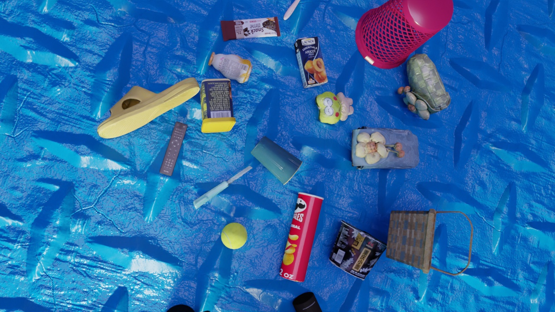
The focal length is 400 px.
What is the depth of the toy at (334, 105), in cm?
109.5
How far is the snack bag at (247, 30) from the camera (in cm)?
107.0
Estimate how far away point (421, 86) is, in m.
1.073
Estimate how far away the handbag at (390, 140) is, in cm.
108.2
